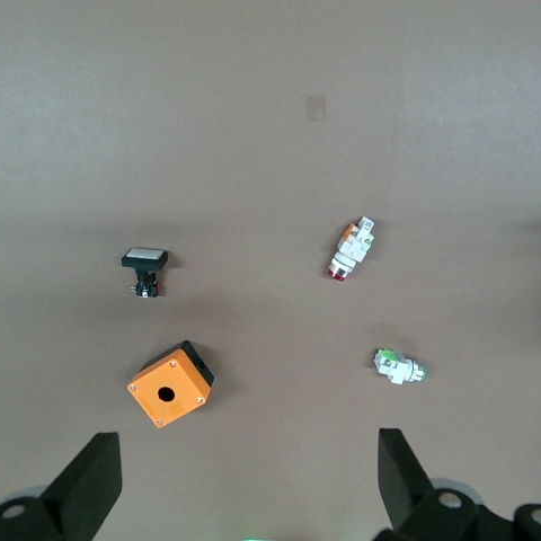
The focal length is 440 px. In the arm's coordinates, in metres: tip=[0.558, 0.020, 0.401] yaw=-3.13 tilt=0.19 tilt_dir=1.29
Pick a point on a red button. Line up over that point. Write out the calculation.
Red button: at (351, 248)
Going straight down, the gripper lands at: (288, 240)
Error right in the picture ≈ 0.076 m
Error up in the picture ≈ -0.005 m
Picture right, in the arm's axes = (cos(yaw), sin(yaw)) = (cos(-3.13), sin(-3.13)) = (-1.000, -0.012)
Picture up, in the arm's axes = (-sin(yaw), cos(yaw)) = (0.012, -1.000)
Move = error right · picture right + error up · picture up = 0.076 · (-1.000, -0.012) + (-0.005) · (0.012, -1.000) = (-0.076, 0.004) m
Target = tip + move = (0.558, 0.020) + (-0.076, 0.004) = (0.482, 0.024) m
Distance to move = √((-0.076)² + 0.004²) = 0.076 m
Lined up already (within 0.02 m)? 0.076 ≥ 0.02, so no
